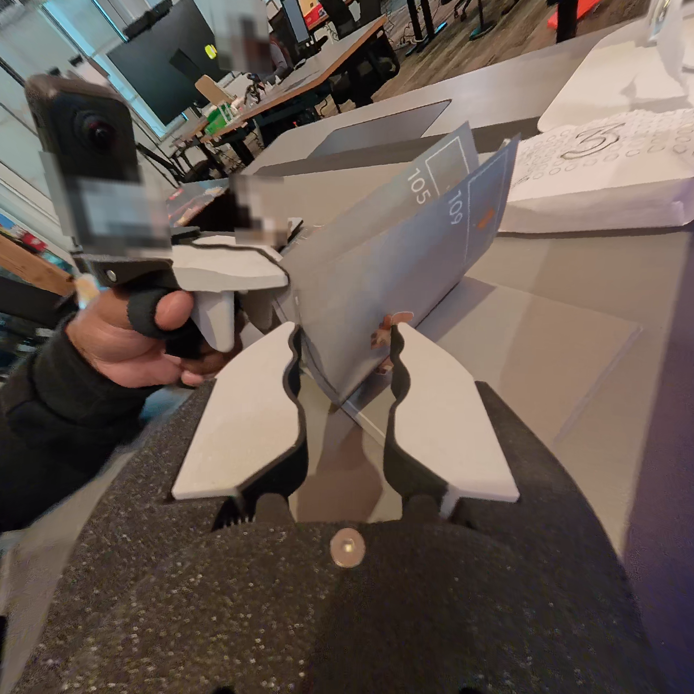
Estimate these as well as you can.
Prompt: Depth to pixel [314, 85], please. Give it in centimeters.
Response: About 189.0 centimeters.

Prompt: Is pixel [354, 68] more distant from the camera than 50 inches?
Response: Yes.

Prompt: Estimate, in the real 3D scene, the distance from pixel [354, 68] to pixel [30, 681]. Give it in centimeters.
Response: About 281.9 centimeters.

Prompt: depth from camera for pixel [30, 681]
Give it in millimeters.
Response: About 39 millimeters.

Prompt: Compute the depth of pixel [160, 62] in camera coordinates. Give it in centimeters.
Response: About 446.0 centimeters.

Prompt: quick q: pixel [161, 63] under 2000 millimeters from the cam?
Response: No.

